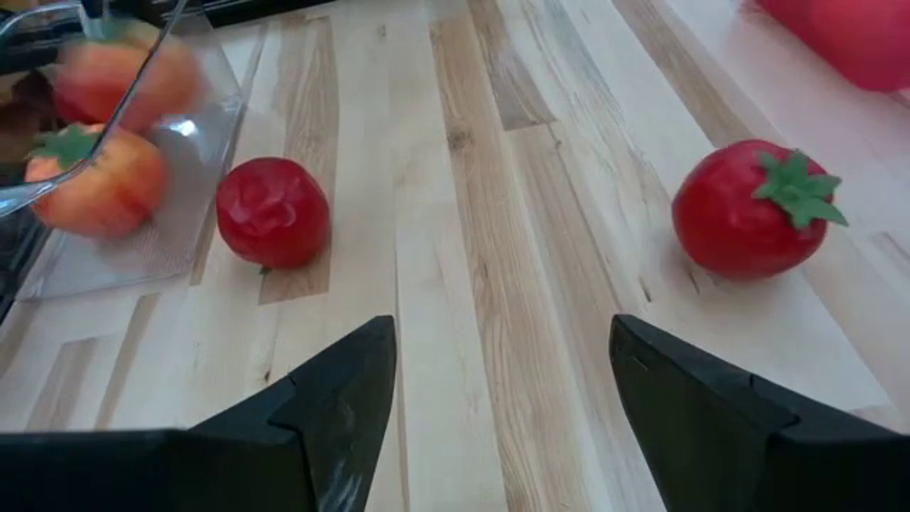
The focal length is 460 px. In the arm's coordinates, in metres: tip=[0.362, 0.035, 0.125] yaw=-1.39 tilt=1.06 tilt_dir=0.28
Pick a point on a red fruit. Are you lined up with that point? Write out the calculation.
Red fruit: pixel (754, 208)
Spot straight below the gripper: (535, 486)
Offset right in the image ≈ 0.112 m
Offset up in the image ≈ 0.099 m
Image right, in the arm's axes = (cos(yaw), sin(yaw)) = (cos(-1.39), sin(-1.39)) = (0.180, -0.984)
Image up, in the arm's axes = (-sin(yaw), cos(yaw)) = (0.984, 0.180)
Move = offset right × image right + offset up × image up = 0.112 × (0.180, -0.984) + 0.099 × (0.984, 0.180) = (0.118, -0.092) m
New position = tip + move = (0.362, 0.035) + (0.118, -0.092) = (0.480, -0.057) m
Distance to move = √(0.118² + (-0.092)²) = 0.150 m
Lined up (within 0.02 m)? 0.150 ≥ 0.02, so no
